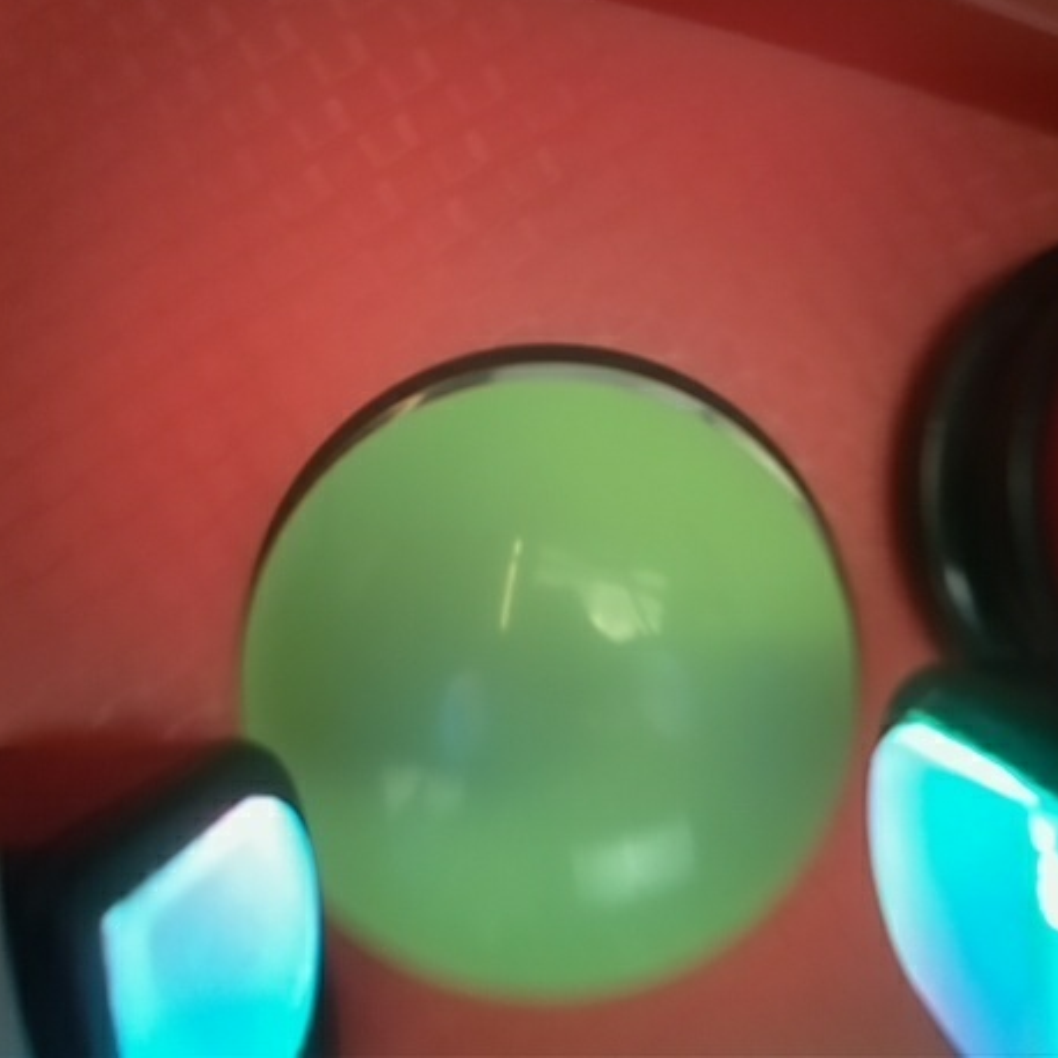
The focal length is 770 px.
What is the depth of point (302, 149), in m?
0.113
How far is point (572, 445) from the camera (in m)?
0.084
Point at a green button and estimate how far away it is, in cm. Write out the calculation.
Position in the image: (549, 651)
Edges: (429, 398), (687, 965)
Size in pixels = √((687 - 429)² + (965 - 398)²) = 623 px
Physical size ≈ 6.9 cm
Distance from the camera = focal length · physical size / size in pixels = 770 · 6.9 / 623 = 8.5 cm
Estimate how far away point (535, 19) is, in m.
0.116
